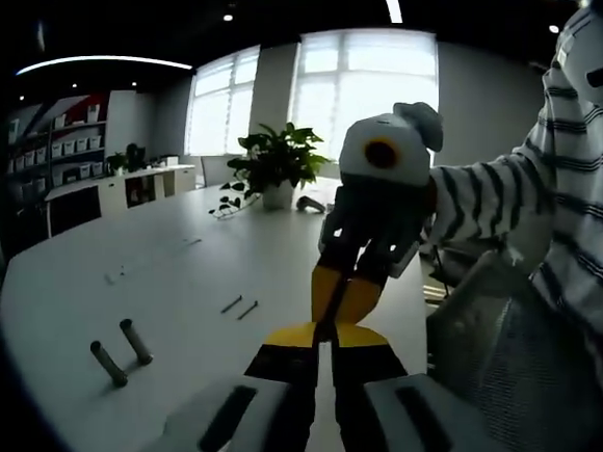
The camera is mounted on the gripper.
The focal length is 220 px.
Could you estimate how far point (223, 314) is from the camera?
a: 15 cm
b: 66 cm
c: 32 cm
d: 137 cm
Answer: c
Along the viewing direction, how far away is point (276, 235)?
a: 64 cm
b: 35 cm
c: 119 cm
Answer: a
Is point (468, 101) more remote from the camera than point (280, 125)?
a: Yes
b: No
Answer: b
Give me the range from the camera to point (490, 195).
a: 2 cm
b: 10 cm
c: 20 cm
d: 5 cm
Answer: c
Depth estimate for point (364, 182), please.
a: 80 cm
b: 38 cm
c: 8 cm
d: 18 cm
Answer: d
